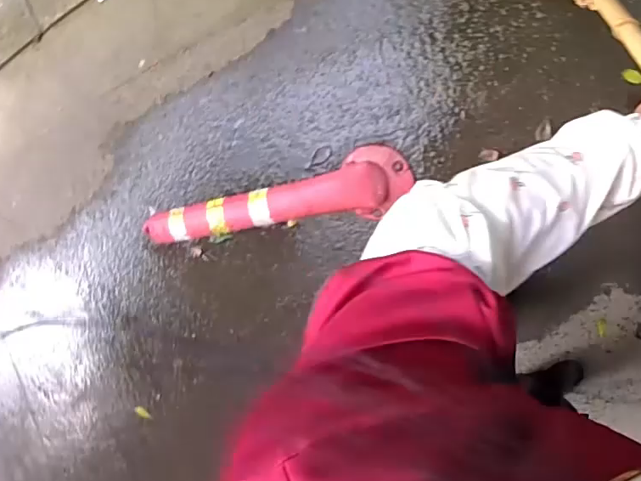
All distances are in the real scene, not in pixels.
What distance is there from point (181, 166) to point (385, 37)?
0.664 meters

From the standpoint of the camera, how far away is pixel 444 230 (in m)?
0.322

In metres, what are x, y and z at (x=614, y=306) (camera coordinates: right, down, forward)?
(0.730, 0.185, 1.172)

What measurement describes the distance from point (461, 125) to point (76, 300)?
1.440 m

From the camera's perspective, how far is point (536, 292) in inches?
50.58

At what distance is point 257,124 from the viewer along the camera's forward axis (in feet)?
4.395

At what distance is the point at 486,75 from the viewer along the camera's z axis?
1136 millimetres

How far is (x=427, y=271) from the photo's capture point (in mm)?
286

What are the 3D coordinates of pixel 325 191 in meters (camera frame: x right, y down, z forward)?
(0.012, -0.112, 1.220)

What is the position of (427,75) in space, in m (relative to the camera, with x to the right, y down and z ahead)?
(0.244, -0.390, 1.177)

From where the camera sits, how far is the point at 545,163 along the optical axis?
369mm

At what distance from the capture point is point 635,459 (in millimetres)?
283

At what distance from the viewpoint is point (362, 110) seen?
4.068ft

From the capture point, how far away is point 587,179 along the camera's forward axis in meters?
0.372
